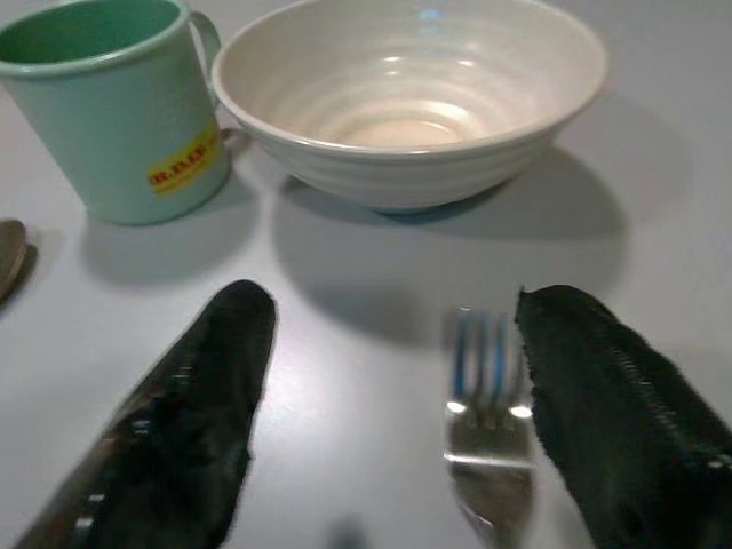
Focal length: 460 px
- Find the fork. Give the pixel, then the depth in inches.
= 488,440, 6 inches
- white bowl visible? Yes or no?
= yes
